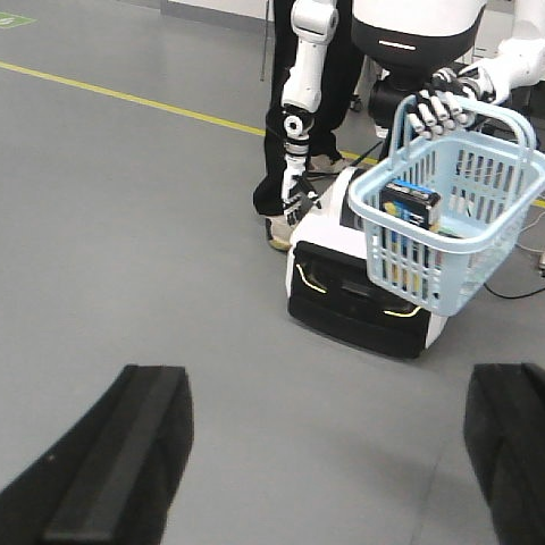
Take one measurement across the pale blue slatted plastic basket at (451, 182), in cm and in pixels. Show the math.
True size ≈ 34.5 cm
Endpoints: (388, 291), (496, 106)
Size in the image = √((496 - 388)² + (291 - 106)²) = 214 px
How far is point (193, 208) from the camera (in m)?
2.083
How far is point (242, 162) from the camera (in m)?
2.416
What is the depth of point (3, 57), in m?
3.191
